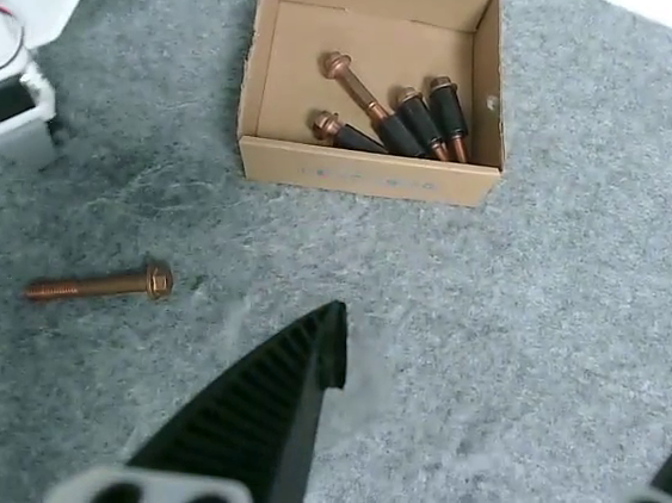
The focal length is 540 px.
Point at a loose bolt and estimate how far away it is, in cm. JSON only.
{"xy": [99, 284], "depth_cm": 29.5}
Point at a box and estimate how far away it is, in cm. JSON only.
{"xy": [363, 175], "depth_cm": 32.1}
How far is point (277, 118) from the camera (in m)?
0.356
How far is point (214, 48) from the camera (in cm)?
36.9
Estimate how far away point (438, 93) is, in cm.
36.4
